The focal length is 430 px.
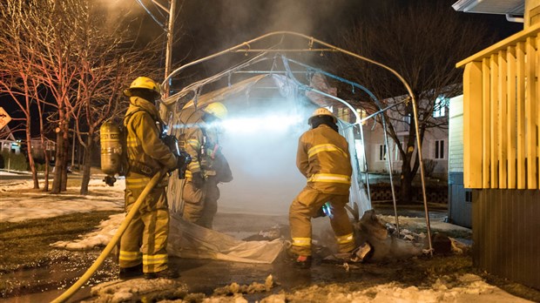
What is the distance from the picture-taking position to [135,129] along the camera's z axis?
468 cm

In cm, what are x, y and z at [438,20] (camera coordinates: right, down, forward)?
(679, -528, 1720)

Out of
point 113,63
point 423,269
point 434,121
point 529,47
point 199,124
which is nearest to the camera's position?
point 529,47

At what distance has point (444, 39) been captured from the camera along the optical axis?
57.0 ft

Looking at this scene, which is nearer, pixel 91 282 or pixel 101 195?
pixel 91 282

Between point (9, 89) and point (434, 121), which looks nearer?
point (9, 89)

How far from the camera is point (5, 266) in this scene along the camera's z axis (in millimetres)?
5102

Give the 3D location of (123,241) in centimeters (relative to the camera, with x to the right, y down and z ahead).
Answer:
(-163, 100, 475)

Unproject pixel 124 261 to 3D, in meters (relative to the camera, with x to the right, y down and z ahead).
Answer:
(-1.63, 1.23, 4.77)

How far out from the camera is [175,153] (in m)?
5.09

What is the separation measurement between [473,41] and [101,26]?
14288mm

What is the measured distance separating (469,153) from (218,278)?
3.23m

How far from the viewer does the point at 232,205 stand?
1225cm

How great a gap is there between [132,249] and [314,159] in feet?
8.34

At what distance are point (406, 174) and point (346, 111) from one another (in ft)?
15.7

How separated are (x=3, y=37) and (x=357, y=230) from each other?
1400 centimetres

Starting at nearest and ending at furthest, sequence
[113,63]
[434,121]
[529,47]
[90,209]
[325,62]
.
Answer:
[529,47] < [90,209] < [113,63] < [325,62] < [434,121]

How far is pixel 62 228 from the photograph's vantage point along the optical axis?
8148 millimetres

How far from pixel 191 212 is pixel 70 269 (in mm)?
2062

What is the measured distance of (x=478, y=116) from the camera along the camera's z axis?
4945mm

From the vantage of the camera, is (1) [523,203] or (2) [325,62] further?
(2) [325,62]

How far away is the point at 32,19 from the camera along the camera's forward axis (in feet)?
46.9

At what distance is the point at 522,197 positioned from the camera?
14.2 ft
